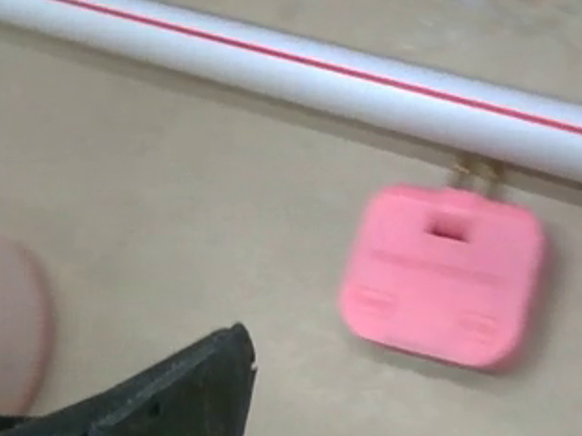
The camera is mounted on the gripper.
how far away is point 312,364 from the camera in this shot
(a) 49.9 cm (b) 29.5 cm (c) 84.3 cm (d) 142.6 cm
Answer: b
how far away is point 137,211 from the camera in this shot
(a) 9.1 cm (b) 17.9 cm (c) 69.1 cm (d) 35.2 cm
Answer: d
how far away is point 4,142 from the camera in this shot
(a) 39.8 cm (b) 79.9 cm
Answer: a
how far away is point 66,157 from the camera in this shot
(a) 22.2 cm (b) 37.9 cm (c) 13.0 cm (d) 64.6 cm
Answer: b
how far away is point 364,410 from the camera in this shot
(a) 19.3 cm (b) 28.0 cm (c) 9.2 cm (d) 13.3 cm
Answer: b
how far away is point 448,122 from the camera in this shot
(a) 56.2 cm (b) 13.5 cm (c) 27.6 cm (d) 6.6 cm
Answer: c
